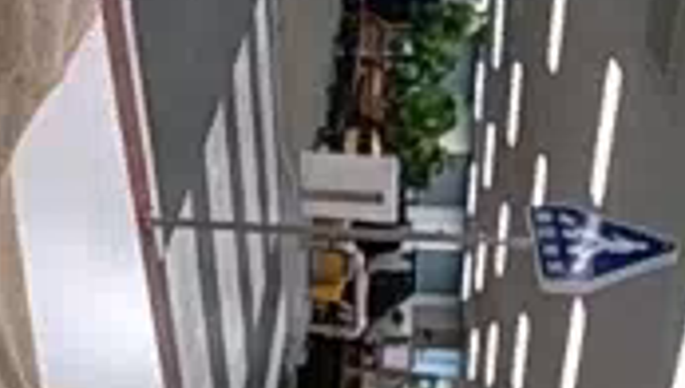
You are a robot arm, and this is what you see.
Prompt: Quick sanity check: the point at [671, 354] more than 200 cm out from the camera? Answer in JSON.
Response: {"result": true}

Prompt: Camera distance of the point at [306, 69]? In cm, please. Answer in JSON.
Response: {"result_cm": 914.4}

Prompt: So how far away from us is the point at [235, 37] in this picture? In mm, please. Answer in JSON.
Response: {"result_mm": 5465}

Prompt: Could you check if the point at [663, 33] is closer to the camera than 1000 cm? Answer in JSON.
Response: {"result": true}

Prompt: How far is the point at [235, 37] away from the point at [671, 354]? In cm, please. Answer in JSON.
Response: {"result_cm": 320.8}

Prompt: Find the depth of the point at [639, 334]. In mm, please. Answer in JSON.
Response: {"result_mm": 6260}

